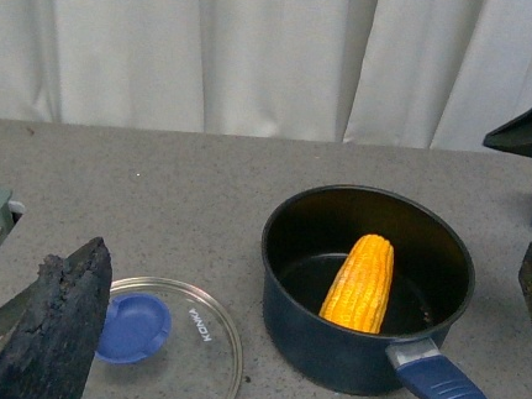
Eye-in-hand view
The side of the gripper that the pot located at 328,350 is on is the right.
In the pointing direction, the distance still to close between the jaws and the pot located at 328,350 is 161 mm.
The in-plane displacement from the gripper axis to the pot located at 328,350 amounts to 35 mm right and 223 mm down.
